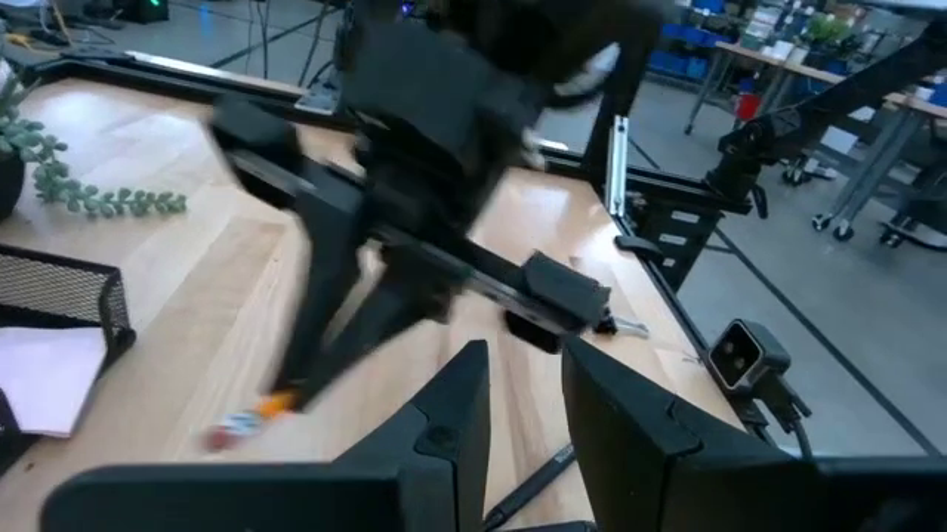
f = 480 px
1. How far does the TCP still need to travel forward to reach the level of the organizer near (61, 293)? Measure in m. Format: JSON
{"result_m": 0.154}
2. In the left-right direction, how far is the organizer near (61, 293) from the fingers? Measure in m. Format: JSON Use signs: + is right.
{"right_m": -0.250}
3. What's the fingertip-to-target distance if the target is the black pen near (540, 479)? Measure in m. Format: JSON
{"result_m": 0.195}
